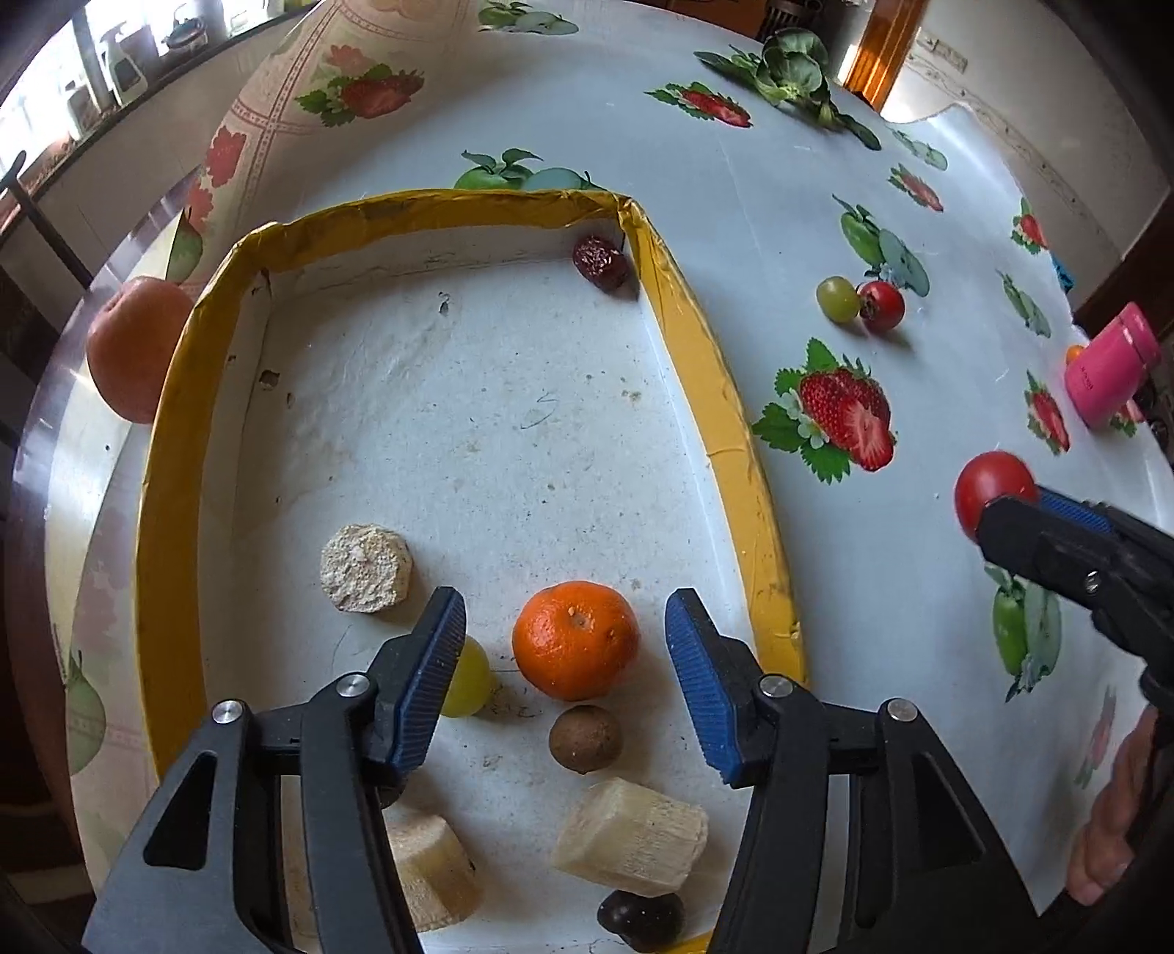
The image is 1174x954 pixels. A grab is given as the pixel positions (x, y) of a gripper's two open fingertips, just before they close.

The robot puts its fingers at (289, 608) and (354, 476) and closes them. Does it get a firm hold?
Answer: No

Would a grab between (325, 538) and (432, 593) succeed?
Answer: Yes

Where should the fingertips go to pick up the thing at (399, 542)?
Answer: [[336, 641], [408, 503]]

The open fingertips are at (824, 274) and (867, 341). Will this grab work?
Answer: Yes

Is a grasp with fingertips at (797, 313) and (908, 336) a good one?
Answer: No

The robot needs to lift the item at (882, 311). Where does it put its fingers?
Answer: [[799, 299], [906, 322]]

